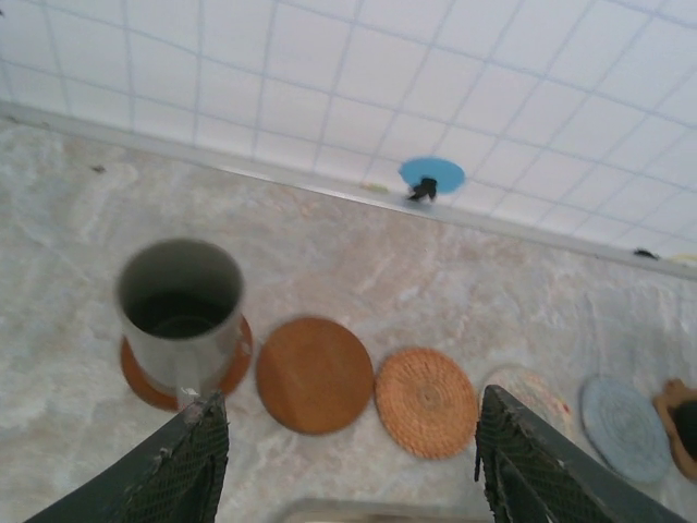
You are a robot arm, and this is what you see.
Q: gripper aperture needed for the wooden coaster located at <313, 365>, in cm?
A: Close to 10.8 cm.
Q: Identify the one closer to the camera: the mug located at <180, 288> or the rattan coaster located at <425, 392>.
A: Looks like the mug.
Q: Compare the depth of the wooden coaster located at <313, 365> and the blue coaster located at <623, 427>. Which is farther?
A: The blue coaster is the more distant one.
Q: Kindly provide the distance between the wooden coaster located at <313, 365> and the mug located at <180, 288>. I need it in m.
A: About 0.138 m, straight-line.
